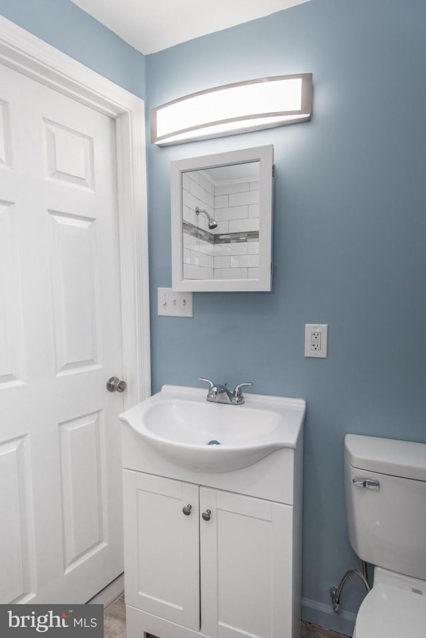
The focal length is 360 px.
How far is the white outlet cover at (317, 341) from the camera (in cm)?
135.7
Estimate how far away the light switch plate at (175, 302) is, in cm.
159.4
